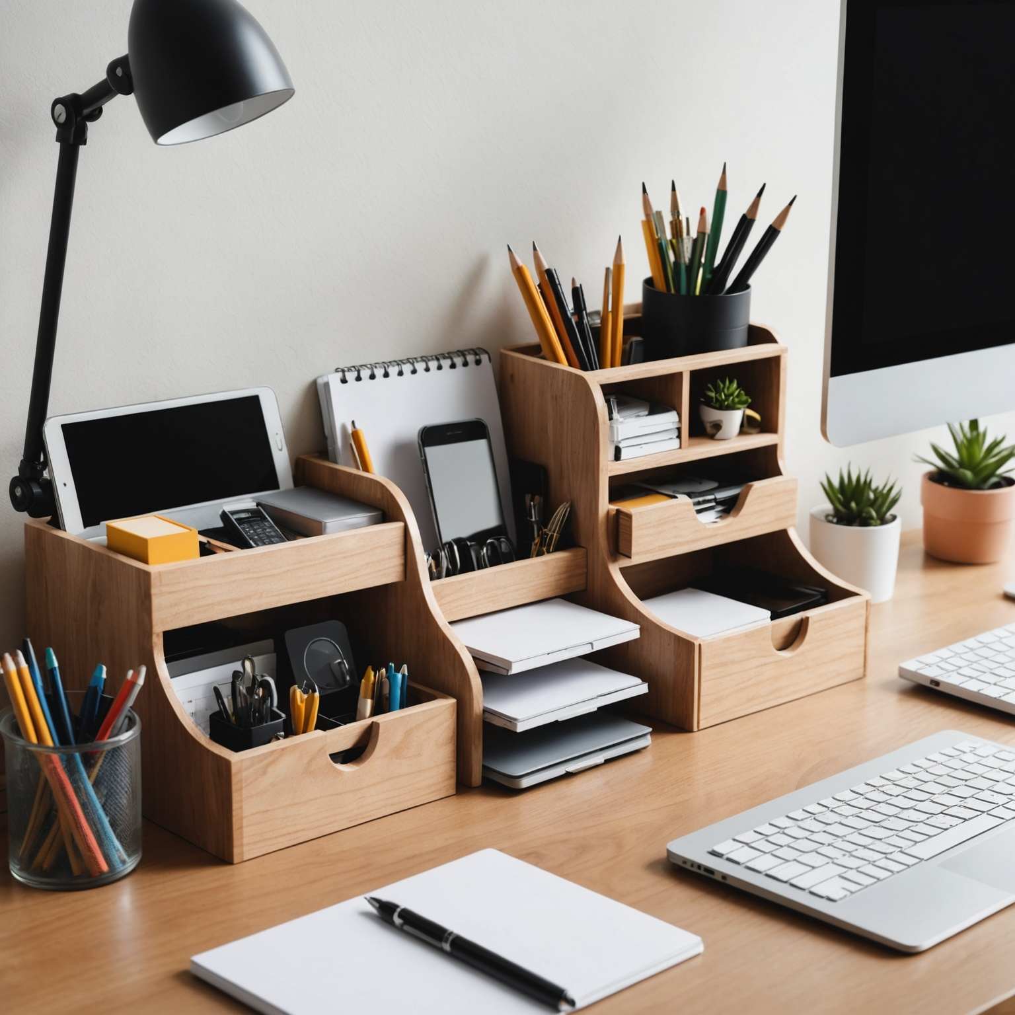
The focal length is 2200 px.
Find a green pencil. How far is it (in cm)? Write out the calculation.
Pixel: (715, 230)
Opposite edges: (704, 291), (725, 162)
Size in pixels = sqrt((725 - 704)^2 + (291 - 162)^2) = 131 px
Real size: about 10.7 cm
Depth = focal length * real size / size in pixels = 2200 * 10.7 / 131 = 179.7 cm
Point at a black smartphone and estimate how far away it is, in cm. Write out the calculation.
Pixel: (462, 481)
Opposite edges: (448, 423), (480, 545)
Size in pixels = sqrt((480 - 448)^2 + (545 - 423)^2) = 126 px
Real size: about 10.1 cm
Depth = focal length * real size / size in pixels = 2200 * 10.1 / 126 = 176.3 cm
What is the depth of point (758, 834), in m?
1.500
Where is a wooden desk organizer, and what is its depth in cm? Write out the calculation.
Pixel: (242, 593)
Opposite edges: (28, 602), (476, 723)
Size in pixels = sqrt((476 - 28)^2 + (723 - 602)^2) = 464 px
Real size: about 32.8 cm
Depth = focal length * real size / size in pixels = 2200 * 32.8 / 464 = 155.5 cm
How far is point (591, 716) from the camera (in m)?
1.697
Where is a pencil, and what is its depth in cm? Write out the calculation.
Pixel: (618, 304)
Opposite edges: (616, 365), (619, 236)
Size in pixels = sqrt((619 - 616)^2 + (365 - 236)^2) = 129 px
Real size: about 10.5 cm
Depth = focal length * real size / size in pixels = 2200 * 10.5 / 129 = 179.1 cm
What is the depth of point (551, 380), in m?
1.761
